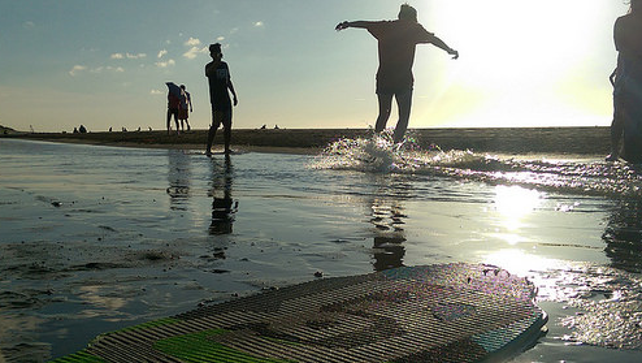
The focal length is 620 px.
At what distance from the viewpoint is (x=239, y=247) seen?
3.65m

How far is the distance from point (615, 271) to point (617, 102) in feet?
23.4

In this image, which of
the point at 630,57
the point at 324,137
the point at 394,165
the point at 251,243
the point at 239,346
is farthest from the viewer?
the point at 324,137

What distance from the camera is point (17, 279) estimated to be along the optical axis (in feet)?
9.04

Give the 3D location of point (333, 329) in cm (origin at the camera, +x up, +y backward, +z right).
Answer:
(-51, -209, 4)

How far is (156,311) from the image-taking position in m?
2.34

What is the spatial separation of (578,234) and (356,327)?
265 cm

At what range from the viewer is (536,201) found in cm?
635

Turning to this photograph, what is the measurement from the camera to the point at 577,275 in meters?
2.96

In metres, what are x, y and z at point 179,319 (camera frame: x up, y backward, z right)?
(-0.48, -2.13, -0.49)

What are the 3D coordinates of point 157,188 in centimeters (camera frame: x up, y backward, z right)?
(-8, -723, -192)

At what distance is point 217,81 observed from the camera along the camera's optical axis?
13.4m

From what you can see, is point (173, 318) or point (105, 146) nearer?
point (173, 318)

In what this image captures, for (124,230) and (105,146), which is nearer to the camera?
(124,230)

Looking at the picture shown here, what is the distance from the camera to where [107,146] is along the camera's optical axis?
23180mm

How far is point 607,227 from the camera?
14.9ft

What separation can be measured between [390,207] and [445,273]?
2818 mm

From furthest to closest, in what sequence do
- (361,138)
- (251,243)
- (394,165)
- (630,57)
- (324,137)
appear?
(324,137) → (361,138) → (394,165) → (630,57) → (251,243)

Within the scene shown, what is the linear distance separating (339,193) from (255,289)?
4.35 m

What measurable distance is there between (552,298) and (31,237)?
3.05 m

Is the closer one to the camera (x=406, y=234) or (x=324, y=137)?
(x=406, y=234)

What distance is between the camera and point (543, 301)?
251cm

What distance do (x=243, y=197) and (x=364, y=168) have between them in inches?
196
